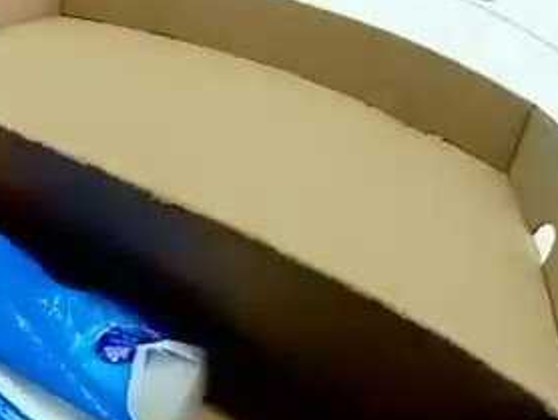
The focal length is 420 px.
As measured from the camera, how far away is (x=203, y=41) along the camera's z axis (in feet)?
0.740

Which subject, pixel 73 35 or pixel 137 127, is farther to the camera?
pixel 73 35

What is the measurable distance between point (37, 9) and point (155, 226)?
22.5 cm

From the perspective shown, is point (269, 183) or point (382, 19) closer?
point (269, 183)

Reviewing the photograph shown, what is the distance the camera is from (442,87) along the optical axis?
0.193 meters

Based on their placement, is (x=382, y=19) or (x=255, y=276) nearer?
(x=255, y=276)

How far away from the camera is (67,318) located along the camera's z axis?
0.119m

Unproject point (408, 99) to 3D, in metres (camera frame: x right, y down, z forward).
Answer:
(0.068, -0.054, 0.202)

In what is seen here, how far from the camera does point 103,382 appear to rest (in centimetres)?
10.8

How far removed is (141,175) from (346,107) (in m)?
0.125

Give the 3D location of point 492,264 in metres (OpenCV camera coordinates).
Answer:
(0.062, 0.013, 0.108)

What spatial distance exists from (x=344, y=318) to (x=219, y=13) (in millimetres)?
187

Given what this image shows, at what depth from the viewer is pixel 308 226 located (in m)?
0.093

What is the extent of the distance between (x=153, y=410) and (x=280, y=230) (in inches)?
2.76

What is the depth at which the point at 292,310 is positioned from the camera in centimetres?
9.6

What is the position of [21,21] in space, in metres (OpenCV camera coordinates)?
(-0.154, -0.128, 0.216)

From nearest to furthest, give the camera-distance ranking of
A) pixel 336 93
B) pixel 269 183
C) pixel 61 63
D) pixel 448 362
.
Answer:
pixel 448 362
pixel 269 183
pixel 61 63
pixel 336 93

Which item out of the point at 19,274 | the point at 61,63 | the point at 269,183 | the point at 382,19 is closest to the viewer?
the point at 269,183

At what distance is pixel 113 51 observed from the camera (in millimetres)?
181

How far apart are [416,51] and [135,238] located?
0.161 metres

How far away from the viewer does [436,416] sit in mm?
94

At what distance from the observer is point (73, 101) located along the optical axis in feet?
0.394

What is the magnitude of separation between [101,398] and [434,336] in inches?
3.60
